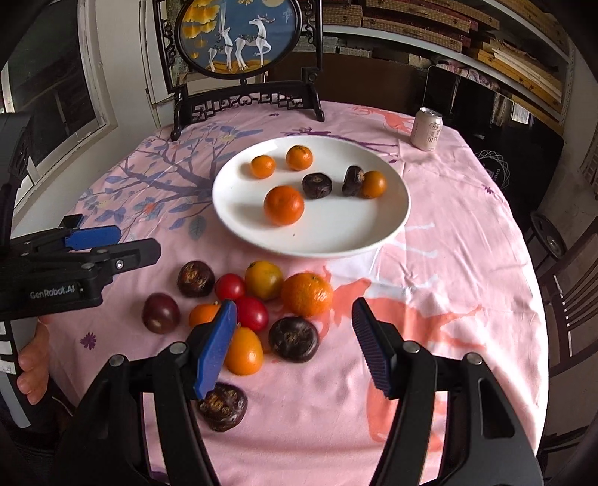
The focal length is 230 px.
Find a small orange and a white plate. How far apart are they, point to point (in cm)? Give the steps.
Small orange: pixel (283, 203), depth: about 25.1 cm
White plate: pixel (335, 227), depth: about 26.8 cm
Gap across the image: about 6.5 cm
Depth gap = 26.8 - 25.1 = 1.7 cm
Total distance = sqrt(gap across the image^2 + depth gap^2) = sqrt(6.5^2 + 1.7^2) = 6.7 cm
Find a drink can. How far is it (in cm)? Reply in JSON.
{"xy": [428, 120], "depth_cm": 37.2}
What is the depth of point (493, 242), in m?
0.246
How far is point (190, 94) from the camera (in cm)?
116.3
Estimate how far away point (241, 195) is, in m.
0.303
